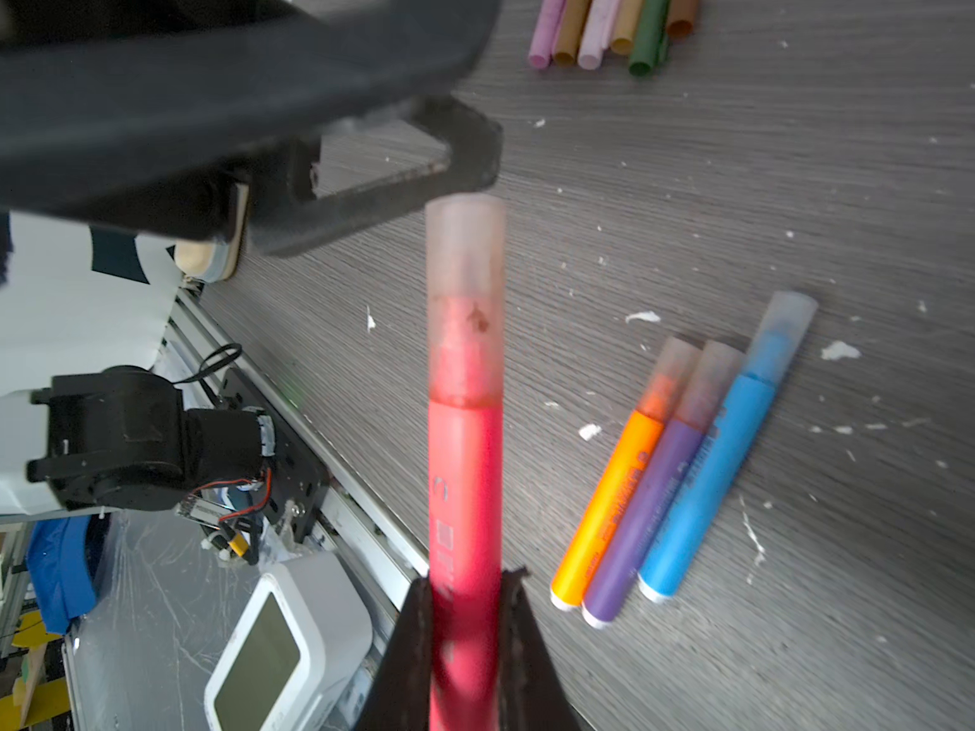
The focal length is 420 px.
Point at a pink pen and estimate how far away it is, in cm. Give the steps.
Position in the image: (466, 472)
Edge pixels: (428, 462), (502, 462)
Span in the image = 502 - 428 = 74 px
Real span ~ 1.4 cm
Depth = focal length * real span / span in the image = 420 * 1.4 / 74 = 7.9 cm
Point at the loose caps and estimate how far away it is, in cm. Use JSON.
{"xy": [613, 19], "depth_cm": 23.1}
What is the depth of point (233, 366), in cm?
45.5
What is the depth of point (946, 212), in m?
0.15
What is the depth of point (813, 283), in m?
0.17
